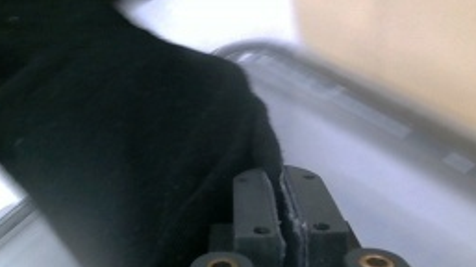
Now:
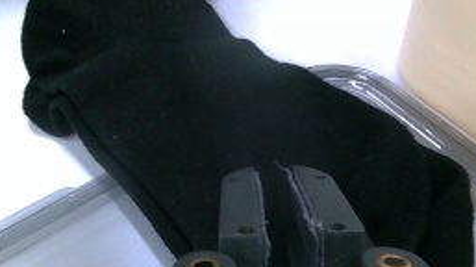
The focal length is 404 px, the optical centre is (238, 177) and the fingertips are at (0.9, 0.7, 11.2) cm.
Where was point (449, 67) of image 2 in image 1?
[328, 18]
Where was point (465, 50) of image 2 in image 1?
out of view
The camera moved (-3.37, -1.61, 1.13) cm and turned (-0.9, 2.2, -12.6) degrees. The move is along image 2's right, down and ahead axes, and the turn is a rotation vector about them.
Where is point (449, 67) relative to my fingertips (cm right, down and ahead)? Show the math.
Match in image 1: (328, 18)
Lens distortion: small
With the camera's turn undone = (328, 18) rotated by (0.9, -2.2, 12.6) degrees = (345, 34)
Parallax in x = 345 - 449 = -104 px
Pixels from centre = 345 - 238 = 107 px
Depth = (focal length * move right - pixels from centre * move ahead) / parallax = (404 * (-3.37) - 107 * 1.13) / (-104) = (-1361.48 - 120.91) / (-104) = -1482.39 / (-104) = 14.3 cm
Right of the camera = (x - centre x) * depth / focal length = (449 - 238) * 14.3 / 404 = 7.5 cm
Down from the camera = (y - centre y) * depth / focal length = (67 - 177) * 14.3 / 404 = -3.9 cm
From the fingertips = (right, down, depth) - fingertips = (7.5, -3.9, 14.3) - (0.9, 0.7, 11.2) = (6.6, -4.6, 3.1) cm
Would closing now pinch that exact spot? no
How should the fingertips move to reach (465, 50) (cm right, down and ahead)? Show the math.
Match in image 1: out of view, so can't triangulate
Depth: about 13.0 cm
Right of the camera = (x - centre x) * depth / focal length = (465 - 238) * 13.0 / 404 = 7.3 cm
Down from the camera = (y - centre y) * depth / focal length = (50 - 177) * 13.0 / 404 = -4.1 cm
From the fingertips = (right, down, depth) - fingertips = (7.3, -4.1, 13.0) - (0.9, 0.7, 11.2) = (6.4, -4.8, 1.8) cm
Would closing now pinch that exact spot? no
